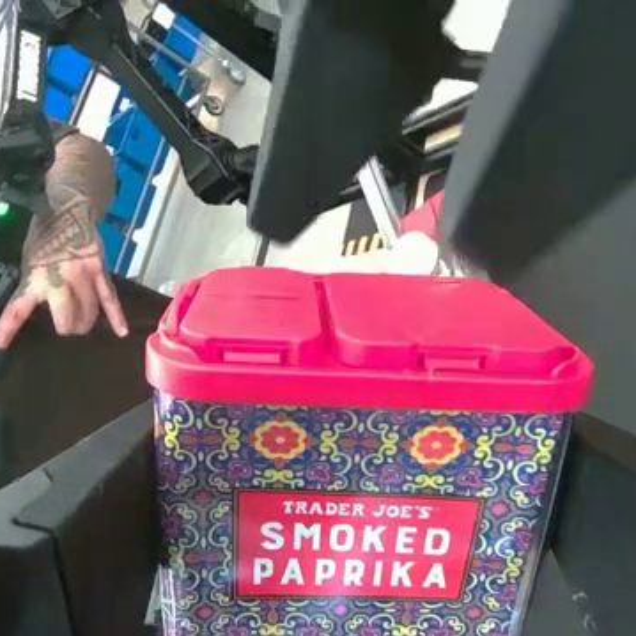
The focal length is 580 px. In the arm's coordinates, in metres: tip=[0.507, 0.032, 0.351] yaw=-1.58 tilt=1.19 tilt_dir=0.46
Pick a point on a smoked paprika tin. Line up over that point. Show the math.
Smoked paprika tin: pixel (367, 470)
Going straight down, the gripper lands at: (362, 418)
Error right in the picture ≈ 0.014 m
Error up in the picture ≈ -0.018 m
Picture right, in the arm's axes = (cos(yaw), sin(yaw)) = (cos(-1.58), sin(-1.58)) = (-0.009, -1.000)
Picture up, in the arm's axes = (-sin(yaw), cos(yaw)) = (1.000, -0.009)
Move = error right × picture right + error up × picture up = 0.014 × (-0.009, -1.000) + (-0.018) × (1.000, -0.009) = (-0.018, -0.014) m
Goal = tip + move = (0.507, 0.032) + (-0.018, -0.014) = (0.489, 0.018) m
Distance to move = √((-0.018)² + (-0.014)²) = 0.023 m
Lined up before moving (within 0.02 m)? 0.023 ≥ 0.02, so no
